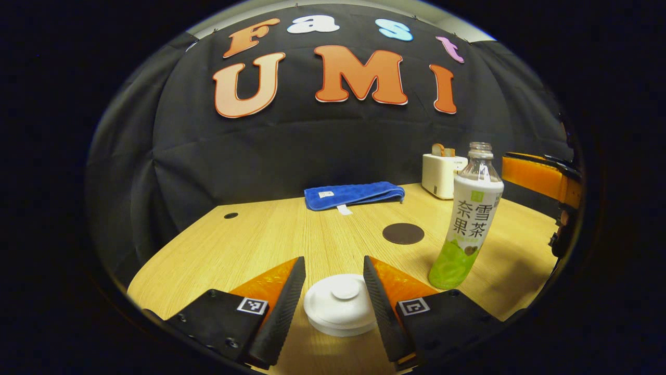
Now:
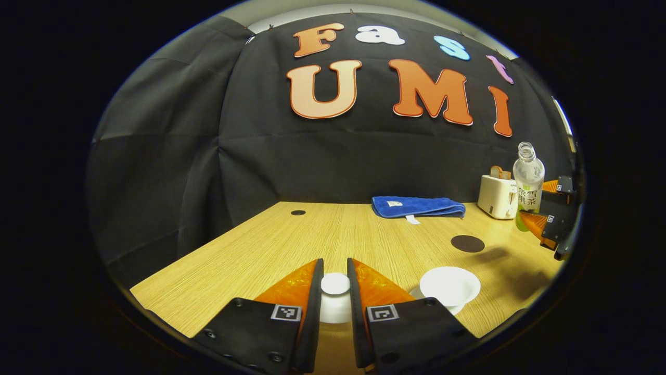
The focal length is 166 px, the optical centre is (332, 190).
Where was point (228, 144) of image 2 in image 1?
[161, 155]
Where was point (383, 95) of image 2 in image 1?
[307, 84]
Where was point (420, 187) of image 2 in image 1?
[353, 175]
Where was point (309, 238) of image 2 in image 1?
[233, 242]
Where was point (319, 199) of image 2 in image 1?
[255, 199]
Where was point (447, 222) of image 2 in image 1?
[383, 209]
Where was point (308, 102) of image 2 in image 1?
[230, 102]
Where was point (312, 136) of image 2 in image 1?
[235, 136]
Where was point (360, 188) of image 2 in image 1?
[294, 182]
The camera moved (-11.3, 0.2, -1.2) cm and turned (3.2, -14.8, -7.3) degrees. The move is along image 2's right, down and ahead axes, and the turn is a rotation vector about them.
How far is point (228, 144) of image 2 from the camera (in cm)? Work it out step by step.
Same point in image 1: (161, 155)
Lens distortion: too large to triangulate
Depth by eye ≈ 59.9 cm
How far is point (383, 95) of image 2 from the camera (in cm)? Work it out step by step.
Same point in image 1: (307, 84)
Lens distortion: too large to triangulate
Depth by eye ≈ 52.7 cm
